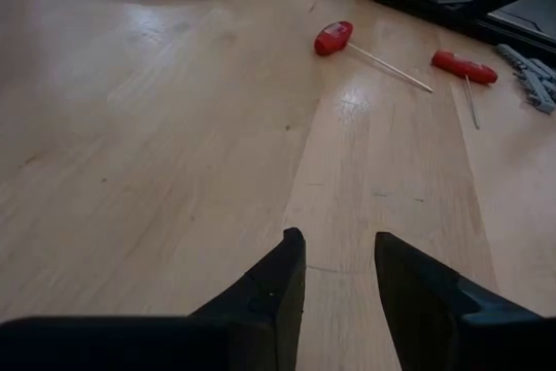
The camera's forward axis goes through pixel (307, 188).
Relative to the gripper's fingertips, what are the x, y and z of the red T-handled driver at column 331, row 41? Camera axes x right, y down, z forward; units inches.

(0.5, -6.3, 8.3)

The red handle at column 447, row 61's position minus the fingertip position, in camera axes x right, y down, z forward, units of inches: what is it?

(5.8, -6.4, 10.4)

